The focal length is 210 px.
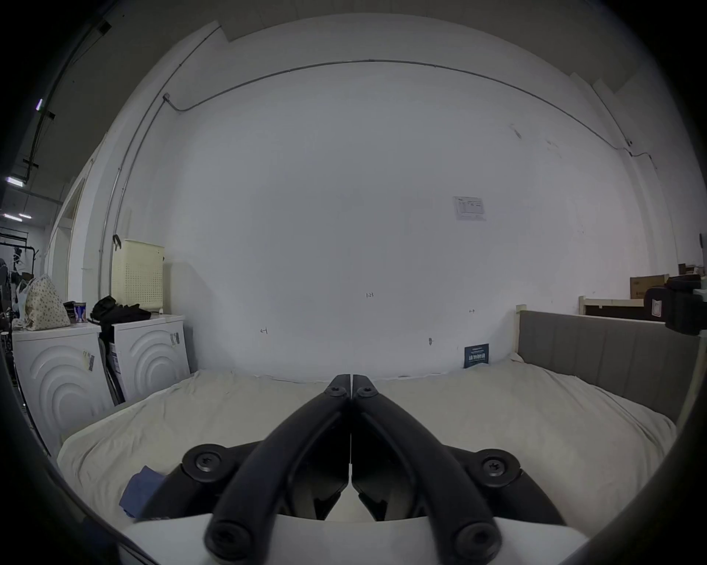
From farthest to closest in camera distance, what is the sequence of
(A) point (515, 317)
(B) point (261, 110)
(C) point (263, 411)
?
(B) point (261, 110) → (A) point (515, 317) → (C) point (263, 411)

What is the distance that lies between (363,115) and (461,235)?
42.74 inches

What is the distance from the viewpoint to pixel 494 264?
3.675 feet

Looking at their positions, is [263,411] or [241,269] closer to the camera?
[263,411]

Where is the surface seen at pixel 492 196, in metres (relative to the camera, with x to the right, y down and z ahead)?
(0.933, -0.584, 1.136)

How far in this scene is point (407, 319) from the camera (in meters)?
1.13

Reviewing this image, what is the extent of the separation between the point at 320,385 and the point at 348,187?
1121 millimetres

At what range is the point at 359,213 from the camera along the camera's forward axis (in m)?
1.17

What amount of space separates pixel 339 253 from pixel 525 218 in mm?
1326

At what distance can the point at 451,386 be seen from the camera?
0.85 meters

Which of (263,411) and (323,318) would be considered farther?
(323,318)

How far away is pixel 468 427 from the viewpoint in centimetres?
50.8

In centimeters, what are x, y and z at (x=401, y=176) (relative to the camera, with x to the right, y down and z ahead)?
(29.2, -66.4, 116.5)

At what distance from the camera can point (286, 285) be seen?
117.1 cm

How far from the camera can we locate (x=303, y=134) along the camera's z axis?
3.938ft

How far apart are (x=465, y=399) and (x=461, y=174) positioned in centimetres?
130.9

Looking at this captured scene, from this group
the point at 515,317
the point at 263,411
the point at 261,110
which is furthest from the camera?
the point at 261,110

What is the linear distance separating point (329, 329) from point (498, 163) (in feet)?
5.43

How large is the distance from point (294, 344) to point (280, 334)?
0.10 m

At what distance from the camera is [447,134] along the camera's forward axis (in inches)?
45.80

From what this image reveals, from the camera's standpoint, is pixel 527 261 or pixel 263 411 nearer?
pixel 263 411

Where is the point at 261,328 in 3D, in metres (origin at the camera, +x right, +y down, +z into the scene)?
(-0.556, 0.270, 1.171)

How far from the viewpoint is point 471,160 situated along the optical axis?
1.15 m
